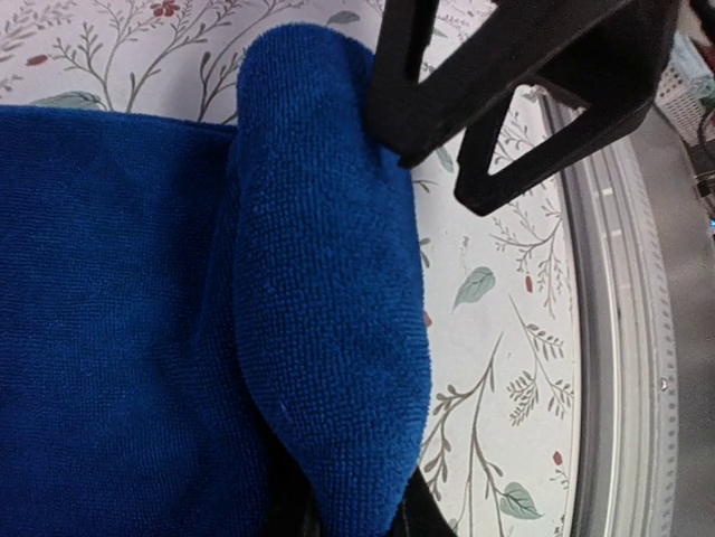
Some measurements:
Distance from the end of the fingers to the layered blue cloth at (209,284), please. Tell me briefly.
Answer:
The layered blue cloth at (209,284) is located 6.0 centimetres from the end effector's fingertips.
